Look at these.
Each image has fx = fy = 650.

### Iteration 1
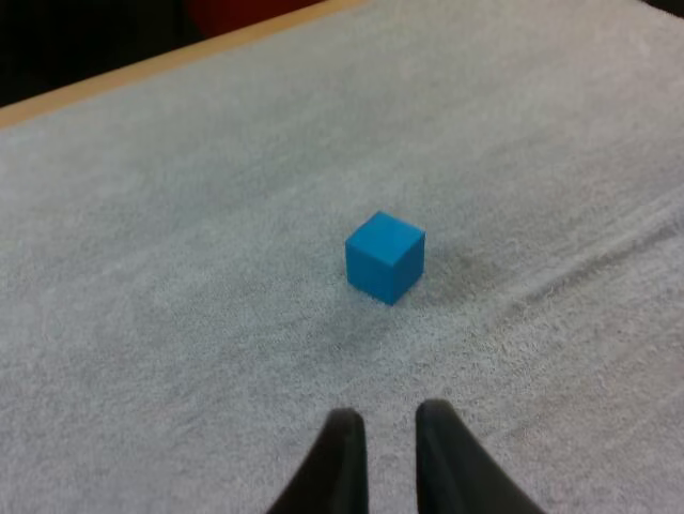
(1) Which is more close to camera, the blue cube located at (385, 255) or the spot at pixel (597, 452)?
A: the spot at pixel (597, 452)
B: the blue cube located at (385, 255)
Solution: A: the spot at pixel (597, 452)
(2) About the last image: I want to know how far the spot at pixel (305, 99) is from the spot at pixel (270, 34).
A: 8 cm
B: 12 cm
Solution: B: 12 cm
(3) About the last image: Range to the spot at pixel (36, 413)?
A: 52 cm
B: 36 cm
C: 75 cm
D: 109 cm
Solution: B: 36 cm

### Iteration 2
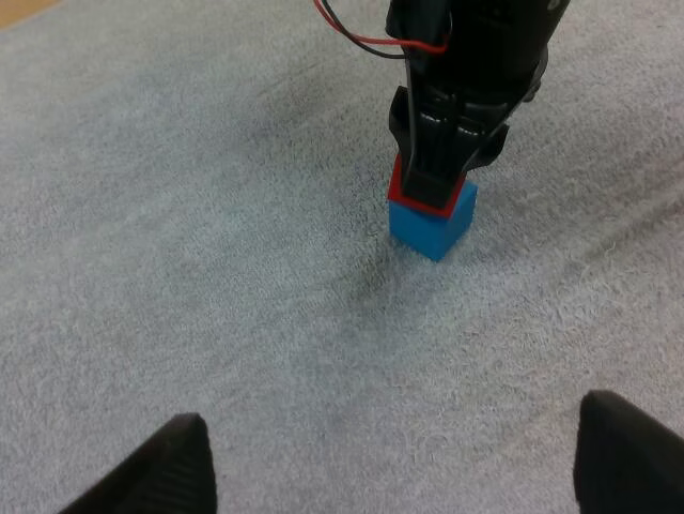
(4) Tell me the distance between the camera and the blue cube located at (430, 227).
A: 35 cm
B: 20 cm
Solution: A: 35 cm
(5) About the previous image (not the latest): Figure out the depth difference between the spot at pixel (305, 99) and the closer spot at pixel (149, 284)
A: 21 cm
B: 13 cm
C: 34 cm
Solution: B: 13 cm

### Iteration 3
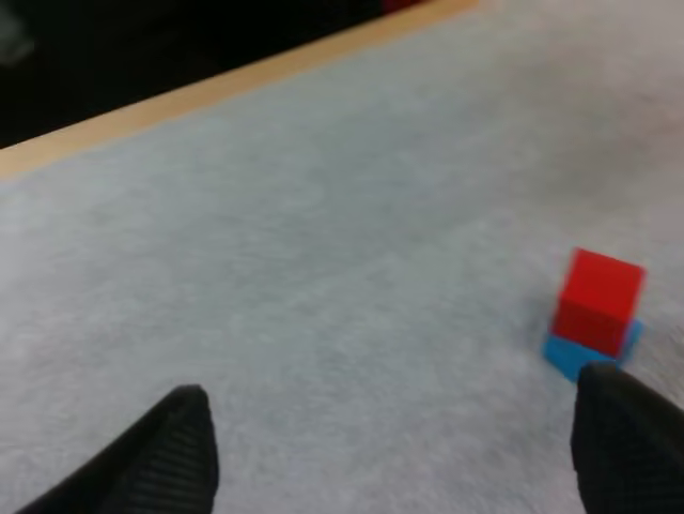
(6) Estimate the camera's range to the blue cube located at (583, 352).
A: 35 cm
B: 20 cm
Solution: A: 35 cm
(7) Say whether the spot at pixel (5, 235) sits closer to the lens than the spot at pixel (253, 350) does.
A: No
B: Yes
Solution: A: No
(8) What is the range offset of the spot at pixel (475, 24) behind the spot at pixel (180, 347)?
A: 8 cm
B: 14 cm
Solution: B: 14 cm
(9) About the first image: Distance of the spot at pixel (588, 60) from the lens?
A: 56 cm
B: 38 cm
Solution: A: 56 cm

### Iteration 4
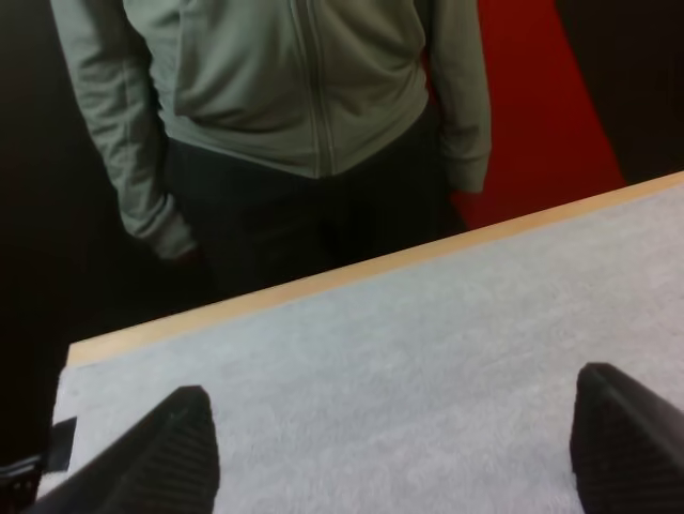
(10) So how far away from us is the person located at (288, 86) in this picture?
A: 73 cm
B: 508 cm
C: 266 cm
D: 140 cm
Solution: A: 73 cm
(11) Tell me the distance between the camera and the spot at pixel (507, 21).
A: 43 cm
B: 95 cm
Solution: B: 95 cm
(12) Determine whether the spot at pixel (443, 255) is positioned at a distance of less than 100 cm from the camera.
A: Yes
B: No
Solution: A: Yes
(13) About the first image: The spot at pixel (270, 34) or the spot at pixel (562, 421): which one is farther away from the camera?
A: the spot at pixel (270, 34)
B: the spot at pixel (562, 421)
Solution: A: the spot at pixel (270, 34)
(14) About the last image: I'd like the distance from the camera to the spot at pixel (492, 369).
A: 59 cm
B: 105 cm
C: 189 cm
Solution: A: 59 cm
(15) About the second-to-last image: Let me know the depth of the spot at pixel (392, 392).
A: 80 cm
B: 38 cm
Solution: B: 38 cm
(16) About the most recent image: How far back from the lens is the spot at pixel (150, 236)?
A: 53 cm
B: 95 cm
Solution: B: 95 cm
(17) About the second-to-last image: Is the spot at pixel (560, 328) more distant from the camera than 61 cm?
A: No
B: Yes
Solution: A: No
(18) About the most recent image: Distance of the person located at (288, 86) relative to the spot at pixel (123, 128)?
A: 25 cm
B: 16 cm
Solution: A: 25 cm
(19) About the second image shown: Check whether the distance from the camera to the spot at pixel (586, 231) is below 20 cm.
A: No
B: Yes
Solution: A: No
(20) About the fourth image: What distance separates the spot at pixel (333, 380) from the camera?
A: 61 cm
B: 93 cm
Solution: A: 61 cm
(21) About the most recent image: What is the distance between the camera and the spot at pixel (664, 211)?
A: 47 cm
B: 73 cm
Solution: B: 73 cm
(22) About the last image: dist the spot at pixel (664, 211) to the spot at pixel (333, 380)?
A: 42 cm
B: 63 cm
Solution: A: 42 cm
